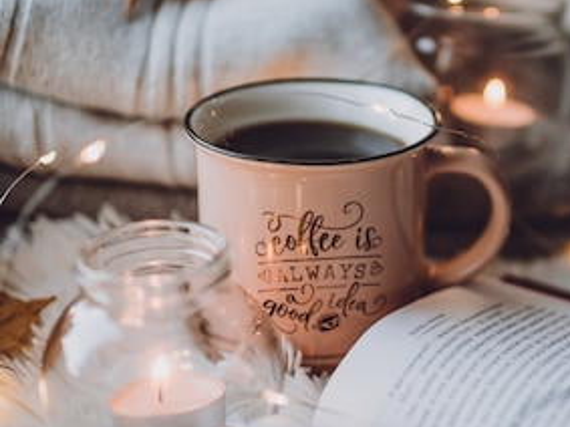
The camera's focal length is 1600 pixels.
> How long is the mug rim physically? Round it. Answer in a sentence.
The length of the mug rim is about 9cm.
> Out of the mug rim and the glass votive holder @ (158, 351), which is closer in? Answer in a sentence.
Of the mug rim and the glass votive holder @ (158, 351), the camera is closer to the glass votive holder.
> Could you estimate how far the lit candle @ (168, 413) is from the camera? Round it. Answer in a sentence.
The lit candle @ (168, 413) appears at a camera distance of 51cm.
> To grasp the pink ceramic mug, what opening width is needed? Round it. Answer in a sentence.
The real width of the pink ceramic mug is roughly 11cm.
